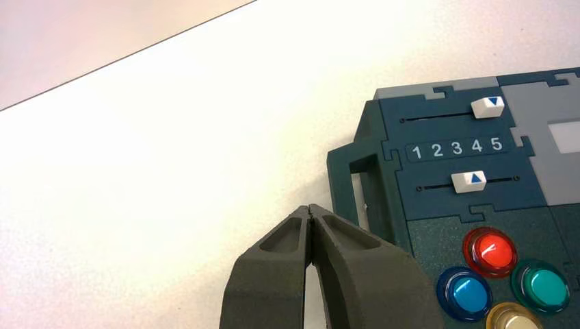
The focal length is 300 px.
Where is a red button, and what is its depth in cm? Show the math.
Pixel: (494, 251)
Edges: (490, 227), (490, 277)
Size in the image = 277 - 227 = 50 px
Real size ~ 3.3 cm
Depth = focal length * real size / size in the image = 300 * 3.3 / 50 = 19.8 cm
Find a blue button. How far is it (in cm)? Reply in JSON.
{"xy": [470, 295], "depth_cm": 18.1}
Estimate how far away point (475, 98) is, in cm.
23.7
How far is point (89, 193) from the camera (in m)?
0.32
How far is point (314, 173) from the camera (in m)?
0.32
